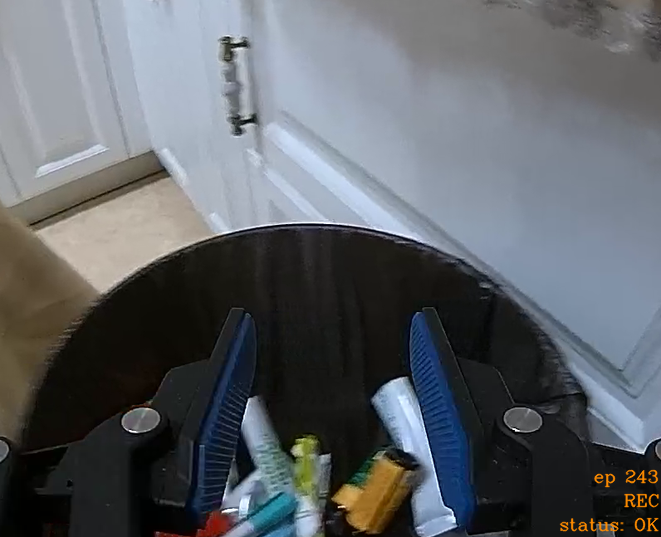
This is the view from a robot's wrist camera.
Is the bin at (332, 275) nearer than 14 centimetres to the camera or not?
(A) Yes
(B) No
B

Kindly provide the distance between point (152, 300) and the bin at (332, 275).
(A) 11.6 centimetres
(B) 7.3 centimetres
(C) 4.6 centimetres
A

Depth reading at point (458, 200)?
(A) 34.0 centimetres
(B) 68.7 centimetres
A

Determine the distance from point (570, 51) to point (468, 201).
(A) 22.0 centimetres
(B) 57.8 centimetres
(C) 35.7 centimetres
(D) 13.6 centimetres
D

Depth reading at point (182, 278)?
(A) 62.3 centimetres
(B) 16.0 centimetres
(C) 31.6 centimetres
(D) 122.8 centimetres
C

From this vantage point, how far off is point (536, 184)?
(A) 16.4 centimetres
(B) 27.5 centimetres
B

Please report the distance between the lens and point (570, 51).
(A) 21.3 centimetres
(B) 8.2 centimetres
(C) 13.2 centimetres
A

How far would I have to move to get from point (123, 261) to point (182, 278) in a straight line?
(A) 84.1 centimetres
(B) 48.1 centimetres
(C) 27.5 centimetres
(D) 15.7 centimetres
A

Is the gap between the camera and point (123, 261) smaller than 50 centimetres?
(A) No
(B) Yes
A

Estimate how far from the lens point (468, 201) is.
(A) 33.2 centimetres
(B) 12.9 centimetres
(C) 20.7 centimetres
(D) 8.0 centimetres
A

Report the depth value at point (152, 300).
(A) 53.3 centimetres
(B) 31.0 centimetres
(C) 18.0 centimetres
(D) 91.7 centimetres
B

